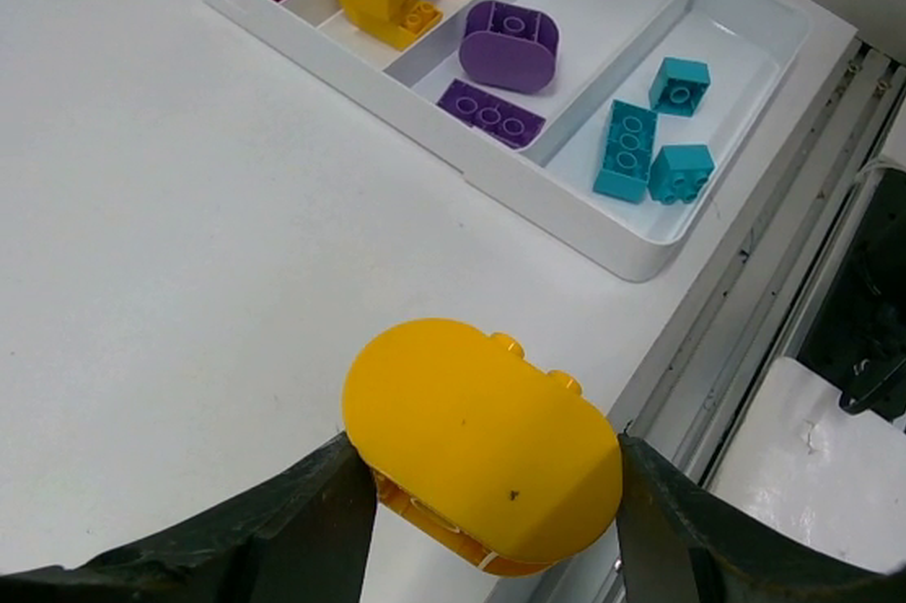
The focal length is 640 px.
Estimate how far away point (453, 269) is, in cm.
37.6
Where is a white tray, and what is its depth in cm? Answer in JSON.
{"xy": [621, 26], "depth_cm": 48.4}
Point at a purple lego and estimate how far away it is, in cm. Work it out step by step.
Pixel: (509, 48)
Endpoints: (465, 36), (554, 57)
Size in the image = sqrt((554 - 465)^2 + (57 - 36)^2) = 91 px
Actual size ≈ 5.7 cm
Depth = focal length * actual size / size in the image = 640 * 5.7 / 91 = 40.1 cm
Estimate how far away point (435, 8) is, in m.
0.430
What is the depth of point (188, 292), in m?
0.339
